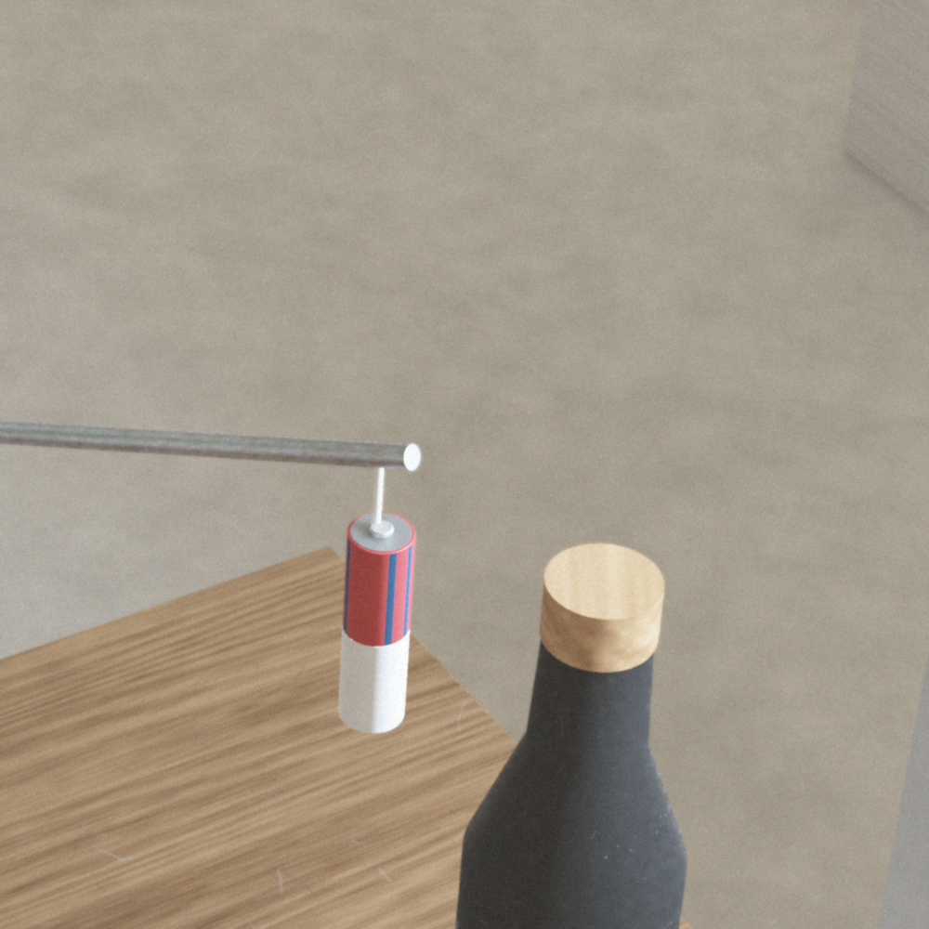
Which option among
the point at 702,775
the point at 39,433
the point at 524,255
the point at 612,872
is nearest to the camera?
the point at 39,433

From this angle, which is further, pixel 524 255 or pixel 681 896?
pixel 524 255

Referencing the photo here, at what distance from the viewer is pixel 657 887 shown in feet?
2.861

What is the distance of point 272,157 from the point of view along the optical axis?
10.006 feet

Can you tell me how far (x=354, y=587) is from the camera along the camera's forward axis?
702 mm

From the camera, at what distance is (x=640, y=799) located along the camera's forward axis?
86.2 cm

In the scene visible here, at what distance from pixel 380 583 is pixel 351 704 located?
0.115 feet

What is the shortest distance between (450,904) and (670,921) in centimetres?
19.5

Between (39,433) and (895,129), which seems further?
(895,129)

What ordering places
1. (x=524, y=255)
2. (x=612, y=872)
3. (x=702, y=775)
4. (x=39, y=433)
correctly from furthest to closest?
(x=524, y=255), (x=702, y=775), (x=612, y=872), (x=39, y=433)

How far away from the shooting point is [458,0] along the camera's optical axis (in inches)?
130.09

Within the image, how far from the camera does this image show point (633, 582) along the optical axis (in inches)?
32.85

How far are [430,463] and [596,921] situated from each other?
183.3 centimetres

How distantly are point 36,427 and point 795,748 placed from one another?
1742mm

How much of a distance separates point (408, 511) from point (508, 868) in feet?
5.822

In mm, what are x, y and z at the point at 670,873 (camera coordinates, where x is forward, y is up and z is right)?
(876, -107, 54)

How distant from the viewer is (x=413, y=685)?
1.153 m

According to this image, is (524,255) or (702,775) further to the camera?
(524,255)

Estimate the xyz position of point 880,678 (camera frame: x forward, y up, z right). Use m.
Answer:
(2.511, -0.160, 0.311)

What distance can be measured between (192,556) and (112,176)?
55.1 cm

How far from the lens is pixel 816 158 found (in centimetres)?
310.5

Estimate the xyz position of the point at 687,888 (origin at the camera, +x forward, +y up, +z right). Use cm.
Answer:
(231.8, -29.3, 15.4)

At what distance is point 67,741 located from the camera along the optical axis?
111.9cm
